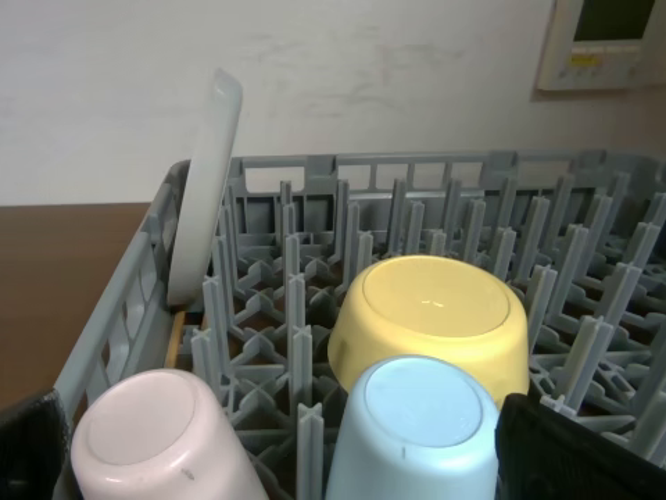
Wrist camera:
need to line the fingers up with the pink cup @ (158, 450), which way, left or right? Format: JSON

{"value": "left"}

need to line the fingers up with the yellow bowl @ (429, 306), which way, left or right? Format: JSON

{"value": "right"}

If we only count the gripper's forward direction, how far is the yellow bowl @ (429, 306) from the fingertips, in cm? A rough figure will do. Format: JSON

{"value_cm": 14}

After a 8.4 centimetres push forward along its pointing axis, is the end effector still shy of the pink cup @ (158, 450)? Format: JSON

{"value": false}

